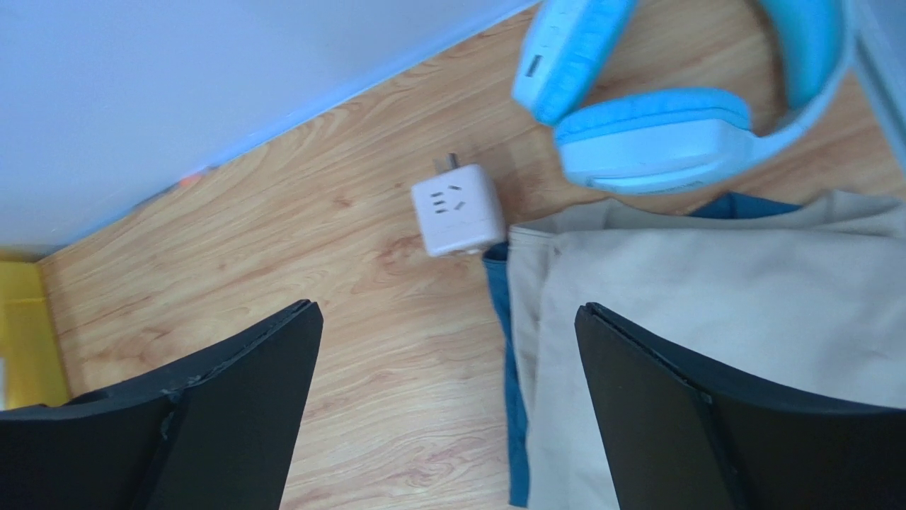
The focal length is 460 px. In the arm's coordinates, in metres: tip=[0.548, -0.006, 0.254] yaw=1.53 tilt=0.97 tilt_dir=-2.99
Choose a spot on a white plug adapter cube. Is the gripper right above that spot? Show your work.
White plug adapter cube: pixel (454, 199)
Spot straight below the gripper: (519, 291)
Offset right in the picture ≈ -0.044 m
Offset up in the picture ≈ 0.068 m
Picture right, in the arm's axes = (cos(yaw), sin(yaw)) = (cos(1.53), sin(1.53)) = (0.041, 0.999)
Picture up, in the arm's axes = (-sin(yaw), cos(yaw)) = (-0.999, 0.041)
Move = offset right × picture right + offset up × picture up = -0.044 × (0.041, 0.999) + 0.068 × (-0.999, 0.041) = (-0.070, -0.041) m
Goal = tip + move = (0.548, -0.006) + (-0.070, -0.041) = (0.478, -0.047) m
Distance to move = √((-0.070)² + (-0.041)²) = 0.081 m
Lined up (within 0.02 m)? 0.081 ≥ 0.02, so no
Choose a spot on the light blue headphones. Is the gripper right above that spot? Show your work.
Light blue headphones: pixel (665, 140)
Spot straight below the gripper: (519, 291)
Offset right in the picture ≈ 0.093 m
Offset up in the picture ≈ 0.089 m
Picture right, in the arm's axes = (cos(yaw), sin(yaw)) = (cos(1.53), sin(1.53)) = (0.041, 0.999)
Picture up, in the arm's axes = (-sin(yaw), cos(yaw)) = (-0.999, 0.041)
Move = offset right × picture right + offset up × picture up = 0.093 × (0.041, 0.999) + 0.089 × (-0.999, 0.041) = (-0.085, 0.097) m
Goal = tip + move = (0.548, -0.006) + (-0.085, 0.097) = (0.463, 0.091) m
Distance to move = √((-0.085)² + 0.097²) = 0.129 m
Lined up (within 0.02 m)? 0.129 ≥ 0.02, so no
